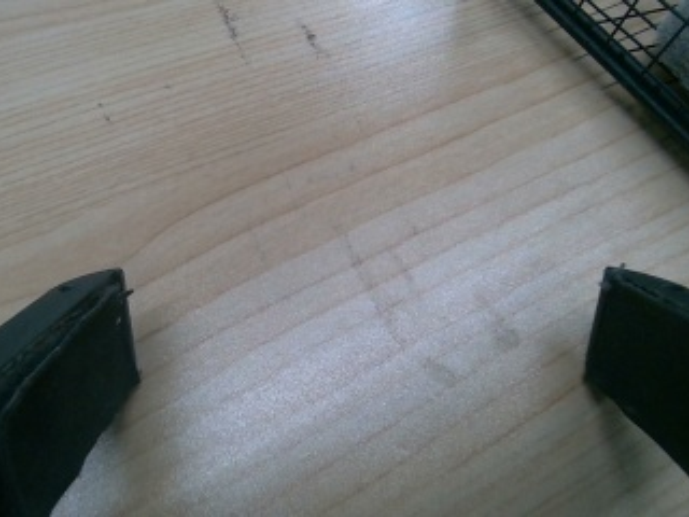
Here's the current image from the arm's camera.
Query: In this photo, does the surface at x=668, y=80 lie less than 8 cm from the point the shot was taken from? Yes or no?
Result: no
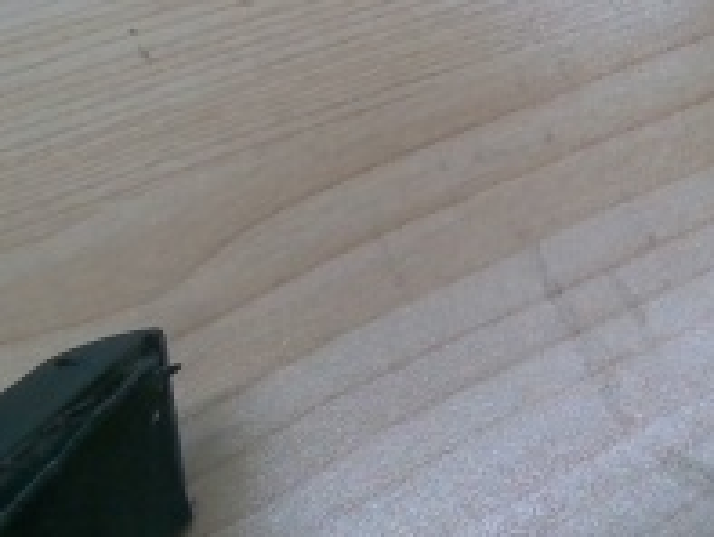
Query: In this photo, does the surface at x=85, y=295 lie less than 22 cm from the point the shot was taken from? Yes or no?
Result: yes
